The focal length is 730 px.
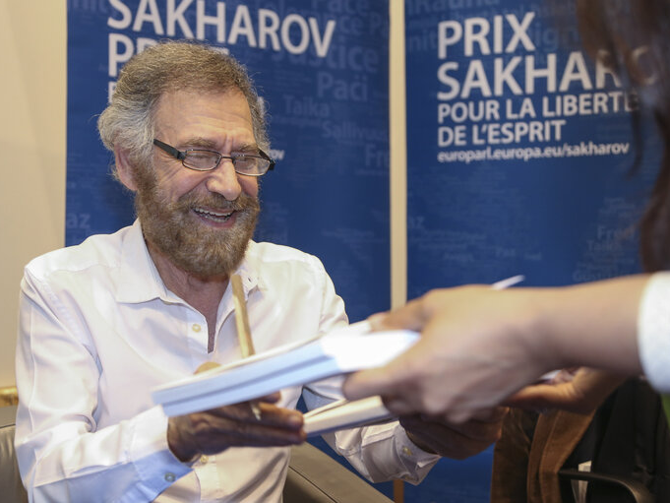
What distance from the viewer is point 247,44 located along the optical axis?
2979 millimetres

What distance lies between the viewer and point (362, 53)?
331 centimetres

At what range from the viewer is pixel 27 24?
2.62 meters

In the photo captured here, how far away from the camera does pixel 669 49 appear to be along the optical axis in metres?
0.67

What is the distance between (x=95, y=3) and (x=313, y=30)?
92cm

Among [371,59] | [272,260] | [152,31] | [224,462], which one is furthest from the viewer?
[371,59]

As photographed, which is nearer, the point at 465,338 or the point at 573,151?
the point at 465,338

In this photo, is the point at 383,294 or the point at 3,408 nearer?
the point at 3,408

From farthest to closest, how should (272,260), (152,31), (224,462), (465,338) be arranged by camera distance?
(152,31) → (272,260) → (224,462) → (465,338)

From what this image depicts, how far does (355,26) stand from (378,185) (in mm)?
728

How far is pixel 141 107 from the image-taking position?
1975 millimetres

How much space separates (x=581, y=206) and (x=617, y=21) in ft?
8.31

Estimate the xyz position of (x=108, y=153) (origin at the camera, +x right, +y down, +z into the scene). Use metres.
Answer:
(-0.82, -0.36, 2.65)

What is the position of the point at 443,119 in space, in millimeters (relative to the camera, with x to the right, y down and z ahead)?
(502, -611, 3354)

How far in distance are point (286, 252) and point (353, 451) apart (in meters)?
0.65

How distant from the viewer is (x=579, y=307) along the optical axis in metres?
0.63

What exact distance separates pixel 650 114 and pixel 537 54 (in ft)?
8.48

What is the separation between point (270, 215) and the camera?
305 cm

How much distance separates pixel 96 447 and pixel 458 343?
978mm

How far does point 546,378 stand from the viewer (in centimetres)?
103

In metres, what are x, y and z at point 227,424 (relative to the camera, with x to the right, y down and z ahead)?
(-0.15, 0.25, 1.04)

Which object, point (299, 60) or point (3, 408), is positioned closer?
point (3, 408)

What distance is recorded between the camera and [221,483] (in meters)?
1.75
